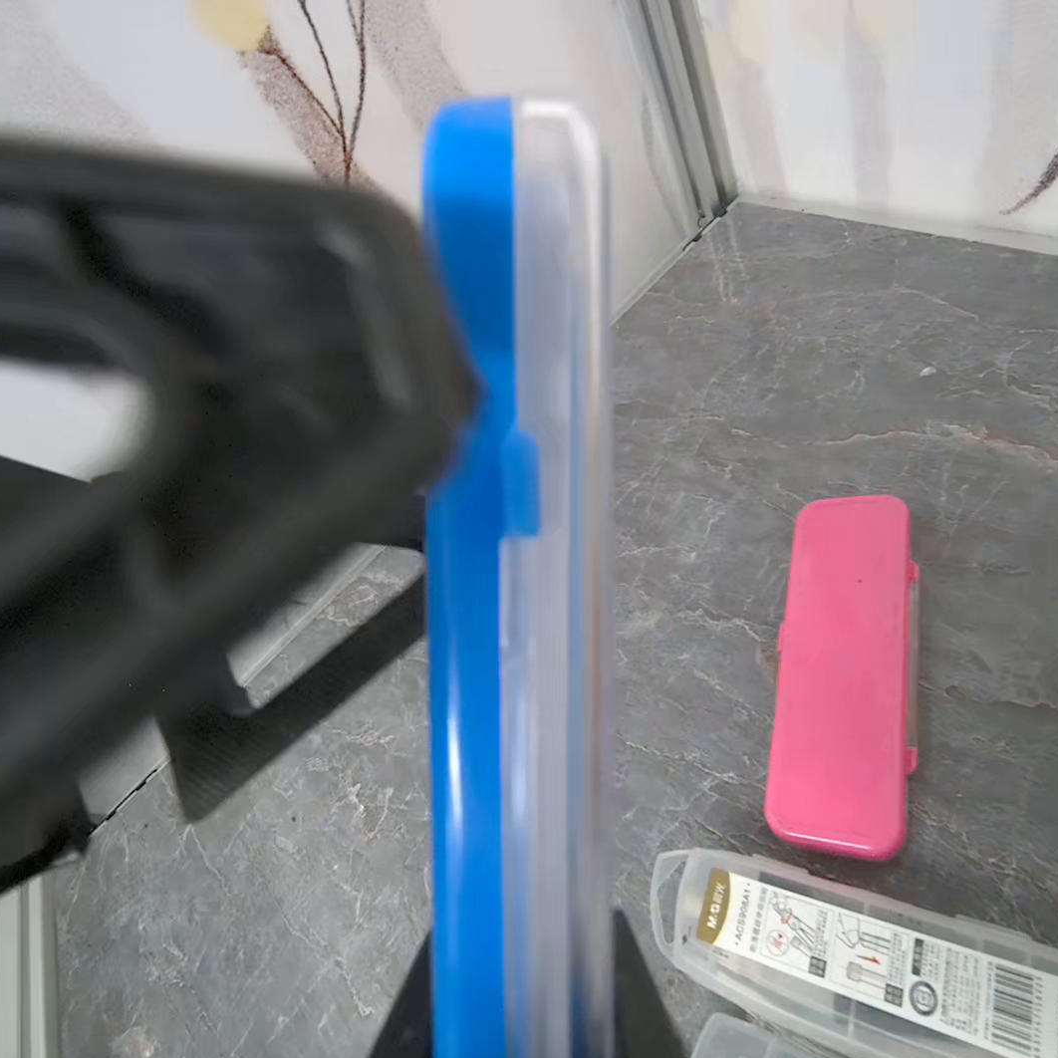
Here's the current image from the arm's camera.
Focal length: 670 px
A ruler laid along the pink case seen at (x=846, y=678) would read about sixteen centimetres.
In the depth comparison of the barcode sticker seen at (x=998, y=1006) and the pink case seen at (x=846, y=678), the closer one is the barcode sticker.
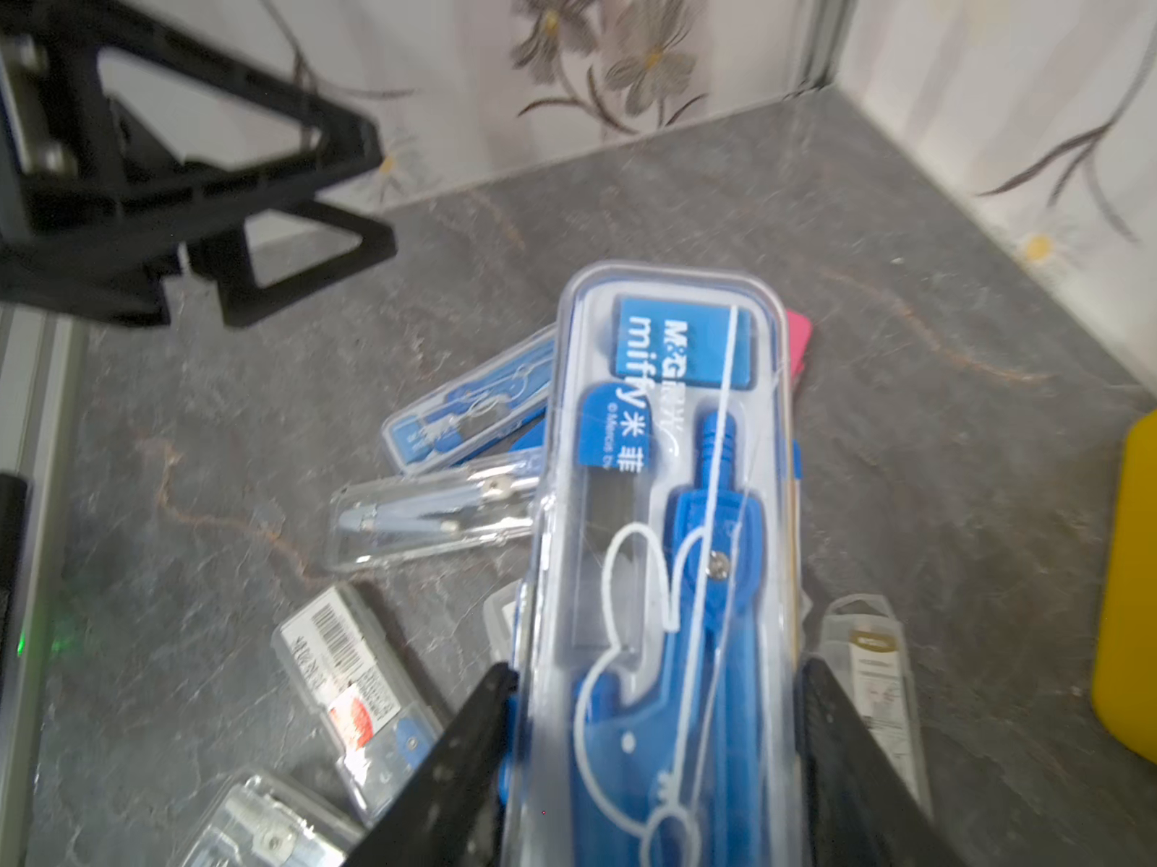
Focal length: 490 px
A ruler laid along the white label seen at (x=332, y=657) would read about eight centimetres.
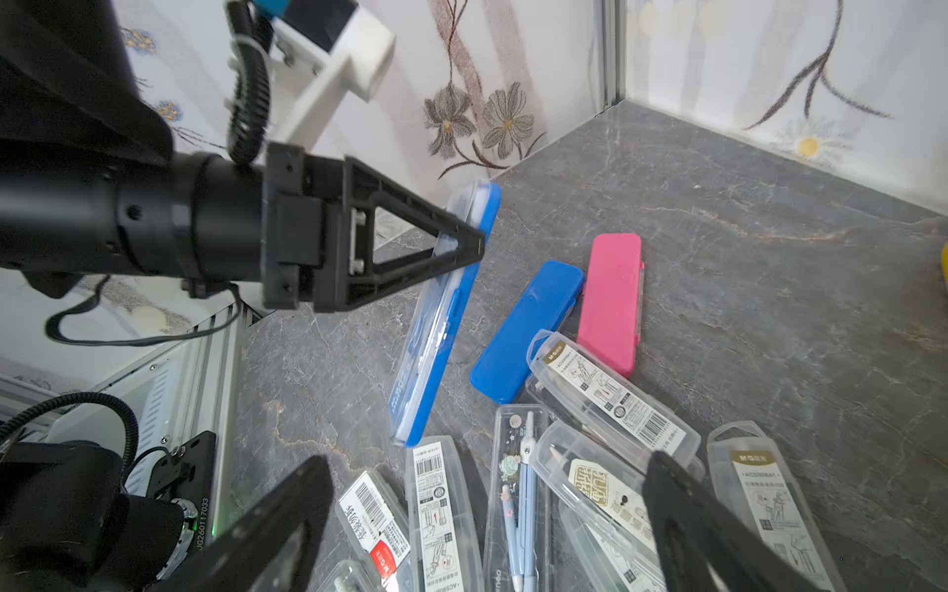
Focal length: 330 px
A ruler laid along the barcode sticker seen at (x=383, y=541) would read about seven centimetres.
